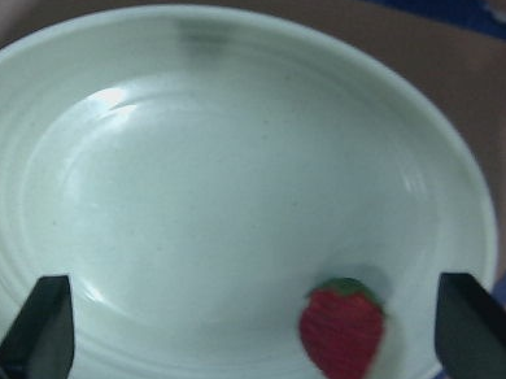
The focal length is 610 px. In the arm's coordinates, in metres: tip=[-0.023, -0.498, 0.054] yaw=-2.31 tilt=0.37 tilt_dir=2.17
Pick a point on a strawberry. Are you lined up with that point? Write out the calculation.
Strawberry: at (341, 322)
Going straight down, the gripper lands at: (259, 168)
Error right in the image ≈ 0.033 m
Error up in the image ≈ -0.062 m
Image right, in the arm's axes = (cos(yaw), sin(yaw)) = (cos(-2.31), sin(-2.31)) = (-0.674, -0.739)
Image up, in the arm's axes = (-sin(yaw), cos(yaw)) = (0.739, -0.674)
Move = error right * image right + error up * image up = 0.033 * (-0.674, -0.739) + (-0.062) * (0.739, -0.674) = (-0.068, 0.017) m
Goal = tip + move = (-0.023, -0.498) + (-0.068, 0.017) = (-0.091, -0.481) m
Distance to move = sqrt((-0.068)^2 + 0.017^2) = 0.070 m
Lined up (within 0.02 m)? 0.070 >= 0.02, so no
